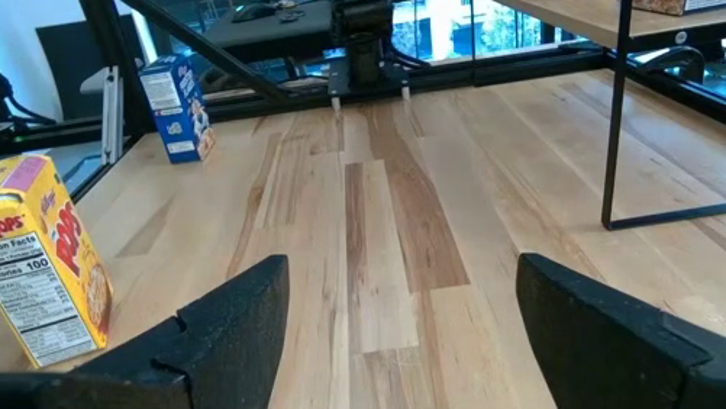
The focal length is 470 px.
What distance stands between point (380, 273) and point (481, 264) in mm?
76

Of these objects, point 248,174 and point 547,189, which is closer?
point 547,189

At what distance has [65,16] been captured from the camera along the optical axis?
3252mm

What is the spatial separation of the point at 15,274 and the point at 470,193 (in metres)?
0.354

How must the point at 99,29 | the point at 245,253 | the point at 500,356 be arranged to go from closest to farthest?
the point at 500,356, the point at 245,253, the point at 99,29

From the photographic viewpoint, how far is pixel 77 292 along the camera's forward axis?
30.9 centimetres

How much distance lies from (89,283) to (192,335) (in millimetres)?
315

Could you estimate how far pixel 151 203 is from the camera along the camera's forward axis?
1.710 ft

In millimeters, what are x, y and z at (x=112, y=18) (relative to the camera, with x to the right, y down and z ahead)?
(-354, -264, 655)

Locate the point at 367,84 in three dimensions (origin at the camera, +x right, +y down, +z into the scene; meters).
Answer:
(0.007, -0.184, 0.719)

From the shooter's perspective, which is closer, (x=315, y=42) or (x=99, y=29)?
(x=99, y=29)

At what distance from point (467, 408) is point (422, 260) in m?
0.133

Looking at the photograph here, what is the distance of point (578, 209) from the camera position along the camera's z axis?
395 millimetres

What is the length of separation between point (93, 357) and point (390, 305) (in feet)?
0.676

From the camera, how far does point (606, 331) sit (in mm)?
72

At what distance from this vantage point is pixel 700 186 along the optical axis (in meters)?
0.399

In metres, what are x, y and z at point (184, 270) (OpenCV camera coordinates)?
(-0.151, 0.056, 0.400)

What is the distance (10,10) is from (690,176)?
4011 mm

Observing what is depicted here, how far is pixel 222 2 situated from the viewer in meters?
1.699

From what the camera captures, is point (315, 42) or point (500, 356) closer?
point (500, 356)

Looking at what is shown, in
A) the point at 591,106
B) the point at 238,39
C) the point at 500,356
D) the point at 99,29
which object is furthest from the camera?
the point at 238,39

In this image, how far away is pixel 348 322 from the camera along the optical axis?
1.049 feet

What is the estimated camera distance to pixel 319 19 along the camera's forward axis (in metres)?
1.089
